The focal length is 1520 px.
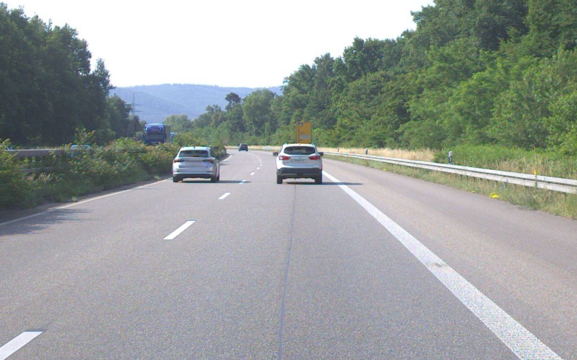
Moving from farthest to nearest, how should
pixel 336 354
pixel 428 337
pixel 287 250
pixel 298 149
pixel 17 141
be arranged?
pixel 298 149
pixel 17 141
pixel 287 250
pixel 428 337
pixel 336 354

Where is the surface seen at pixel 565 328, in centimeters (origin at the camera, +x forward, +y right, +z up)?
(1267, 232, -124)

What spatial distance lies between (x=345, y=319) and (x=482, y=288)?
3203 millimetres

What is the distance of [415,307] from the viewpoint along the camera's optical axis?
560 inches

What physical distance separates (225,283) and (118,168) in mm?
35413

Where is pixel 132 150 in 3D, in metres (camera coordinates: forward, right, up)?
(62.54, -6.39, 1.21)

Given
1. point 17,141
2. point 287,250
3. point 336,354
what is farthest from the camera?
point 17,141

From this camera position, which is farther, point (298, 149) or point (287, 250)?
point (298, 149)

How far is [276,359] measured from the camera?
1089 cm

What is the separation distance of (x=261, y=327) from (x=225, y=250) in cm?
892

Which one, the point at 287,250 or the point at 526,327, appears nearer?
the point at 526,327

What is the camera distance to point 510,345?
11.6 metres

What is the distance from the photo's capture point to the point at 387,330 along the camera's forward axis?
12515 millimetres

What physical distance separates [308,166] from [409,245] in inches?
1382

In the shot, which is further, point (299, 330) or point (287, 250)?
point (287, 250)

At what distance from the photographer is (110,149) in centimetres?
5657

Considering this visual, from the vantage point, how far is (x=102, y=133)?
53174 millimetres

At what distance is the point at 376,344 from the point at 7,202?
21166 millimetres

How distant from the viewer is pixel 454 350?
11259 millimetres

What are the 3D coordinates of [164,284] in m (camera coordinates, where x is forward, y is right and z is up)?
(16.56, -1.35, -1.13)

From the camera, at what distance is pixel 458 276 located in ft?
57.3

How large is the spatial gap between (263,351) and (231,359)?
45 centimetres

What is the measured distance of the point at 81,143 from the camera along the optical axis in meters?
49.8
